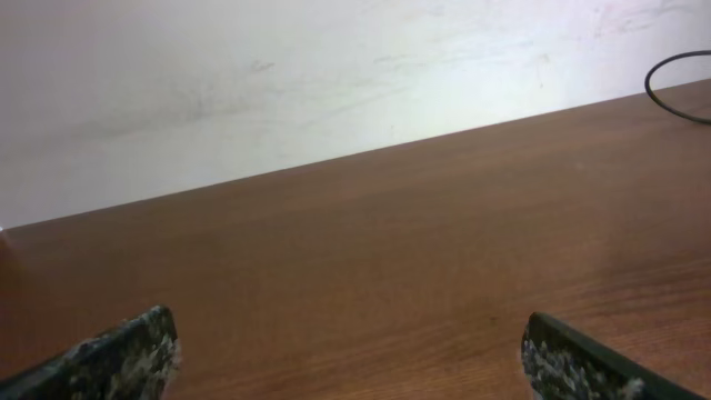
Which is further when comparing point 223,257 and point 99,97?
point 99,97

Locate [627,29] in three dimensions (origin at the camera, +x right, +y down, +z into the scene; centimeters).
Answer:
(44.4, -28.1, 58.5)

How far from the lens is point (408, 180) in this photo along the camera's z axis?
0.512 m

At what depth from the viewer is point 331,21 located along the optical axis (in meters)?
0.526

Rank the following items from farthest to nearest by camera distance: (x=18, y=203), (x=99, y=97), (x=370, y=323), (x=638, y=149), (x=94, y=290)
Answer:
(x=18, y=203), (x=99, y=97), (x=638, y=149), (x=94, y=290), (x=370, y=323)

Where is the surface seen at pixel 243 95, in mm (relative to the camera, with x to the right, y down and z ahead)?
(-175, -165, 561)

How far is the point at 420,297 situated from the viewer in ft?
1.063

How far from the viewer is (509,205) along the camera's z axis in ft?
1.376

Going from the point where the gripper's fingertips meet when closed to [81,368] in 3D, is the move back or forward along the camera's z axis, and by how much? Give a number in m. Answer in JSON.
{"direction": "back", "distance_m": 0.033}

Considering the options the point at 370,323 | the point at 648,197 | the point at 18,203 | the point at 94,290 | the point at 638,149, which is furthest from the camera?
the point at 18,203

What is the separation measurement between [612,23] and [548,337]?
2.274ft

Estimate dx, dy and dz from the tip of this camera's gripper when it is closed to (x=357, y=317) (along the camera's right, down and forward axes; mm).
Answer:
(2, 68, 221)

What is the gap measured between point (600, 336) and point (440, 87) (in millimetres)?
441

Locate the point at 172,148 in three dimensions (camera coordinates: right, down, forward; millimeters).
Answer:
(-300, -86, 586)

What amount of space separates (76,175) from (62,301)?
0.270 meters

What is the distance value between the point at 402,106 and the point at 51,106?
0.537 metres

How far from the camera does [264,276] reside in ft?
1.267

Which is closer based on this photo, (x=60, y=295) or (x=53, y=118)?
(x=60, y=295)

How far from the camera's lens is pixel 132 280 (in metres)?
0.421

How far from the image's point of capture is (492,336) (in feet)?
0.909

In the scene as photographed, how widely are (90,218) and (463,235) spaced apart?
594 mm

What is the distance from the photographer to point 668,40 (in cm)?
60.3

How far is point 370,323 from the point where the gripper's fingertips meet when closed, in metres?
0.225

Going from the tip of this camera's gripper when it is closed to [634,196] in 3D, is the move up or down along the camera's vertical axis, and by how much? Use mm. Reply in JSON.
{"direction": "up", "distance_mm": 39}

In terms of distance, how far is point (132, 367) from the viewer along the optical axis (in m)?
0.075

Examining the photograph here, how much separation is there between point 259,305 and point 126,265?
222mm
